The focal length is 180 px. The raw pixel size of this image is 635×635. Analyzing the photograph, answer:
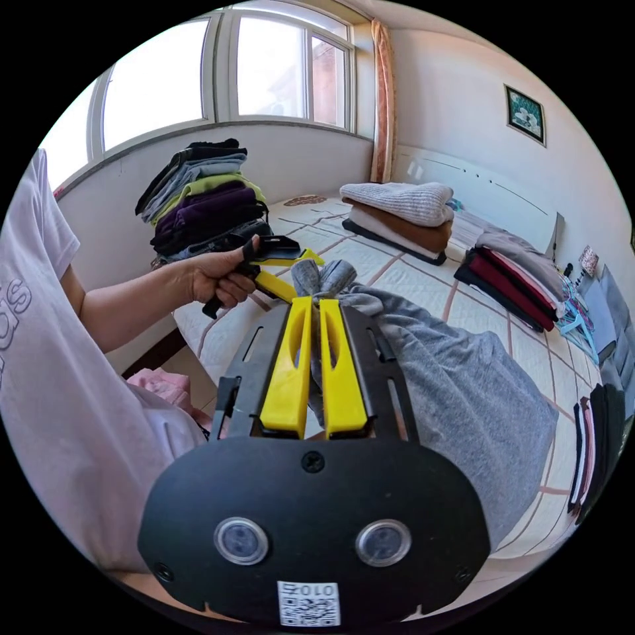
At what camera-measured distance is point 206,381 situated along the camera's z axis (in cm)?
85.9

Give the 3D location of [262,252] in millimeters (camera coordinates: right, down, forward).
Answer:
(-76, -103, 243)

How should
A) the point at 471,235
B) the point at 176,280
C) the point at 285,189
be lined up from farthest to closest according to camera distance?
the point at 285,189, the point at 471,235, the point at 176,280

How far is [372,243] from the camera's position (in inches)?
20.37

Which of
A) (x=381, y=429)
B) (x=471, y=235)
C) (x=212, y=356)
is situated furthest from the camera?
(x=471, y=235)

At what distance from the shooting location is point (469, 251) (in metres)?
0.48

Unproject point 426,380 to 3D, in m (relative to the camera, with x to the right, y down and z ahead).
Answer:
(0.143, 0.071, 0.210)

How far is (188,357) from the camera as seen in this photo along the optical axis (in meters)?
0.95

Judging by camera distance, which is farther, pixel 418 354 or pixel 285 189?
pixel 285 189

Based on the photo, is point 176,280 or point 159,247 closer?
point 176,280

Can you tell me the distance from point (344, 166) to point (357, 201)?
3.436 feet

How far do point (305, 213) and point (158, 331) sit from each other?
1.01 meters

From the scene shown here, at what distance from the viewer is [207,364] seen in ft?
1.02

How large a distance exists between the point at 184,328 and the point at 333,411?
428 mm

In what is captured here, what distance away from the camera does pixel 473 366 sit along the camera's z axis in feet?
0.72

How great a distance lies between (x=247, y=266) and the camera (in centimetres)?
24.3

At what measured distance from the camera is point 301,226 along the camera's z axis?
611 millimetres

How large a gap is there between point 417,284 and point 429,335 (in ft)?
0.59

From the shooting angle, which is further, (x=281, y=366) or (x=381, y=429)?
(x=281, y=366)

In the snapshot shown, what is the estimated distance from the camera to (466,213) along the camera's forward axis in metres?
1.05

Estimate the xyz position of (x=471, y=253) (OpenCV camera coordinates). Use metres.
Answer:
(0.522, -0.241, 0.464)

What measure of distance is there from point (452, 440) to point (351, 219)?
617 mm

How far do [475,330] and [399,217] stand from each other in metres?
0.35
